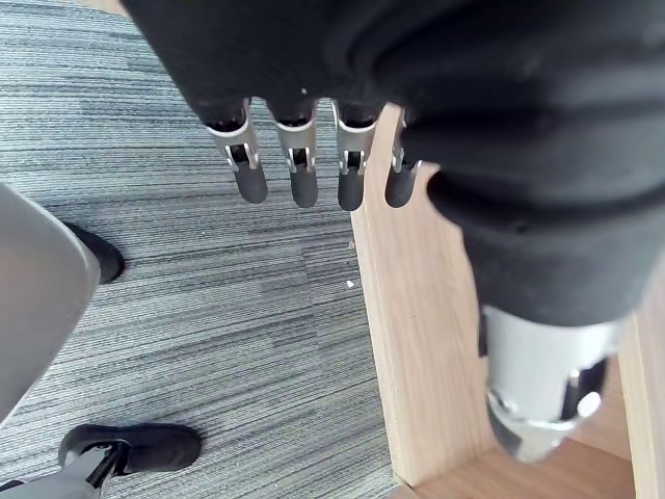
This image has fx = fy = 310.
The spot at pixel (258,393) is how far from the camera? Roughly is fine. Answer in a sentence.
Its depth is about 57 centimetres.

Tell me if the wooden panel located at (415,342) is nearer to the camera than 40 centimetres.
No

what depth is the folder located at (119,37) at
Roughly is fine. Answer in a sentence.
I don't see any folder in this image.

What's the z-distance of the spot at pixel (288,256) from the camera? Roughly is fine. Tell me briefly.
Close to 61 centimetres.

